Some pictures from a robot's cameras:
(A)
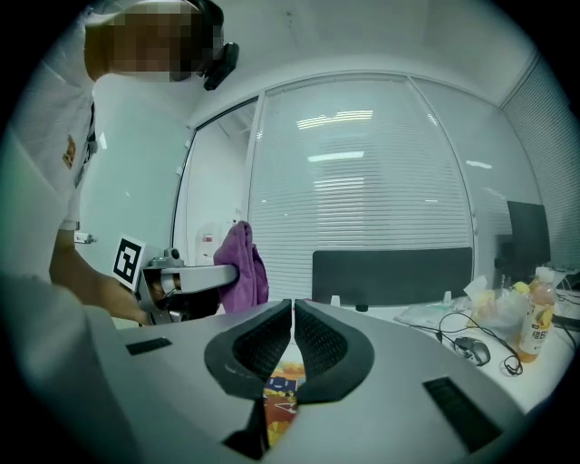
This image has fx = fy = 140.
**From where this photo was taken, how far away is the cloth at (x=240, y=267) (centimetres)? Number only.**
17.3

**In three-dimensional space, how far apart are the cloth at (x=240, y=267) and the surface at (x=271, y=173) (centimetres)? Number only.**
70.7

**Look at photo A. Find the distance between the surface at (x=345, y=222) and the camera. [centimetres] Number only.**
60.6

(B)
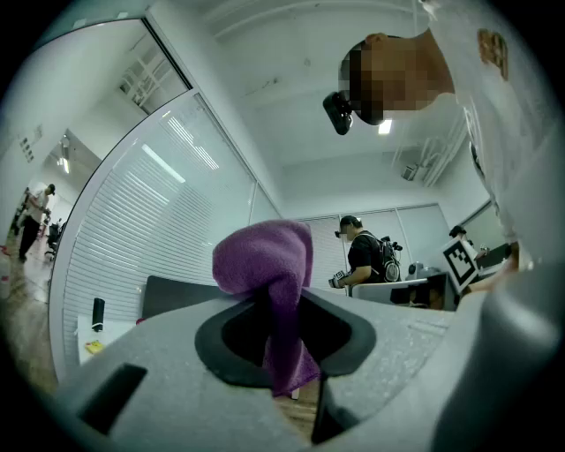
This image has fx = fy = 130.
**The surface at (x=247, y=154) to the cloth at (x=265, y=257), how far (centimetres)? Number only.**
182.8

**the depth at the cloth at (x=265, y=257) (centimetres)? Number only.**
10.0

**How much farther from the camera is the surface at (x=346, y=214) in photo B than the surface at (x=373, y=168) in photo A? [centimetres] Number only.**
194.4

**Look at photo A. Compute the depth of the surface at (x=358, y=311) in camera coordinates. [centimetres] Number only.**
49.0

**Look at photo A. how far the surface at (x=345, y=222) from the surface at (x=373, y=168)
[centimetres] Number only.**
32.4

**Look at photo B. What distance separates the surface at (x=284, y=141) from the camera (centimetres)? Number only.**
264.0

